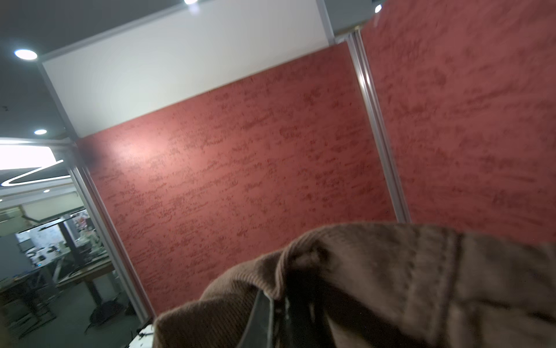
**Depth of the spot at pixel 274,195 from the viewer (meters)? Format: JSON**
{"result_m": 0.750}

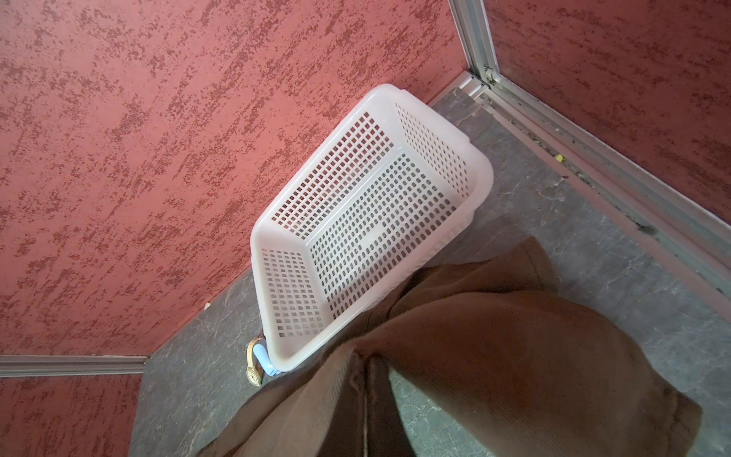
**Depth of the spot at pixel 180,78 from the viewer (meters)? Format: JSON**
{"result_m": 0.343}

